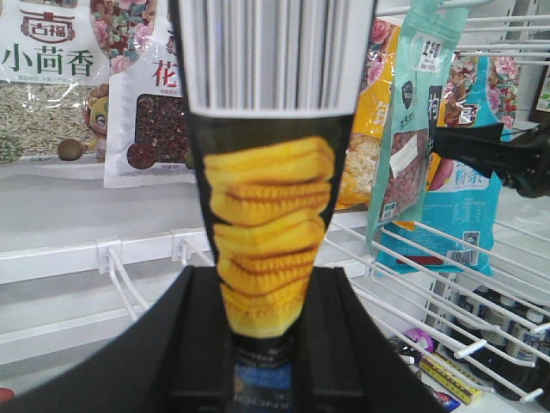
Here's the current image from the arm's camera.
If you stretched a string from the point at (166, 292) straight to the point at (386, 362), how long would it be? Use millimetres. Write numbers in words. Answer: forty-seven millimetres
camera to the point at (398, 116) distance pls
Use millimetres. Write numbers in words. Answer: three hundred five millimetres
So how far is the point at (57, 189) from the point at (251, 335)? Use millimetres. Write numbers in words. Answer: four hundred thirty-one millimetres
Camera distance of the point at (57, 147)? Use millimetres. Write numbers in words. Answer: three hundred eighty-five millimetres
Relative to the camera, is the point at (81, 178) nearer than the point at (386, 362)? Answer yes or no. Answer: no
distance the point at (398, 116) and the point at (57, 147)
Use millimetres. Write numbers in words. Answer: two hundred ninety-four millimetres
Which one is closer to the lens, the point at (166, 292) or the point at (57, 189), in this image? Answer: the point at (166, 292)
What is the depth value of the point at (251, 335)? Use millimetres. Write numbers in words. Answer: ninety-two millimetres
